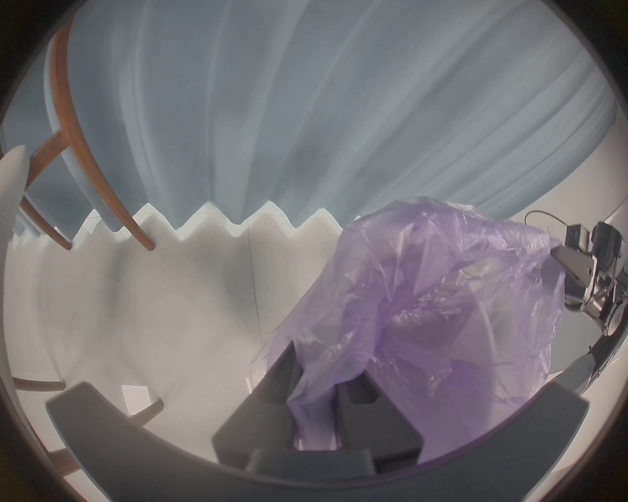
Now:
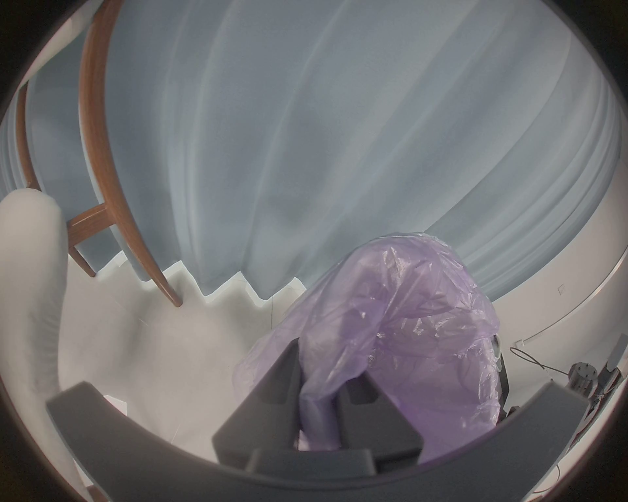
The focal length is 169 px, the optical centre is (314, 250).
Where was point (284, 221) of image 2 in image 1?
[237, 115]
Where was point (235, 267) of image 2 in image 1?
[203, 195]
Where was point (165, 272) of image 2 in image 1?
[135, 217]
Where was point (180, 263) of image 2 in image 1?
[148, 206]
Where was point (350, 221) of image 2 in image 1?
[315, 119]
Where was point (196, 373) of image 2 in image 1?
[179, 313]
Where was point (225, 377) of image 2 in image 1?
[209, 313]
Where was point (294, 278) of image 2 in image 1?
[268, 202]
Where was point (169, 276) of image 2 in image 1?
[140, 223]
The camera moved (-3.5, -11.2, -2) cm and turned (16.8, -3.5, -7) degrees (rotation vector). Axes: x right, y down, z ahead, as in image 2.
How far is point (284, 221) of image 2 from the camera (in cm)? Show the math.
Same point in image 1: (237, 115)
Lens distortion: too large to triangulate
Depth ≈ 30.3 cm
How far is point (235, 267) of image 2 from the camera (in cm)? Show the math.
Same point in image 1: (203, 195)
Lens distortion: too large to triangulate
Depth ≈ 48.1 cm
